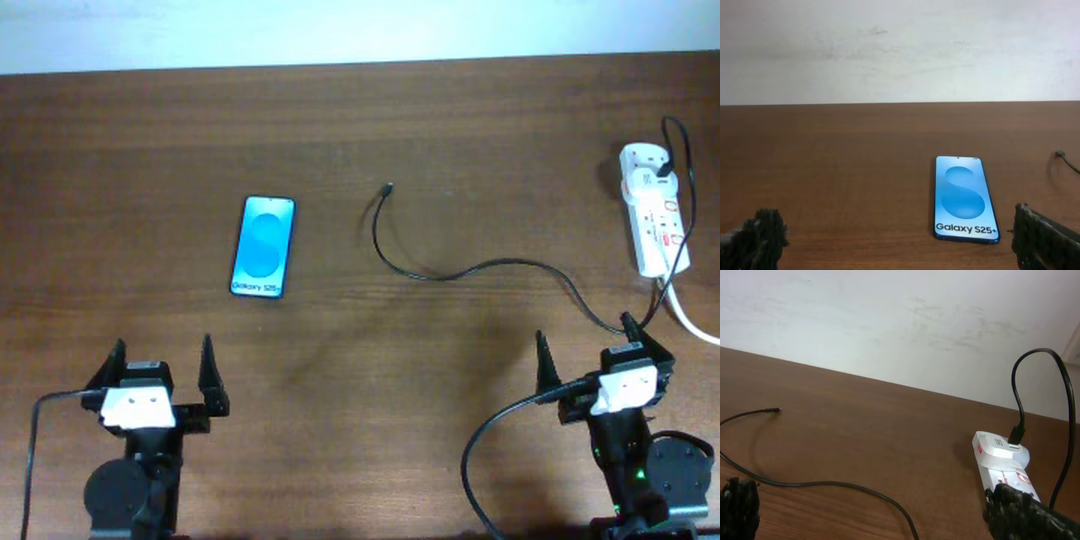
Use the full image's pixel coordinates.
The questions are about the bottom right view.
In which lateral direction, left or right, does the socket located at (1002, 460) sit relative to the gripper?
Right
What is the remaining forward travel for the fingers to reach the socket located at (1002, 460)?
20.5 centimetres
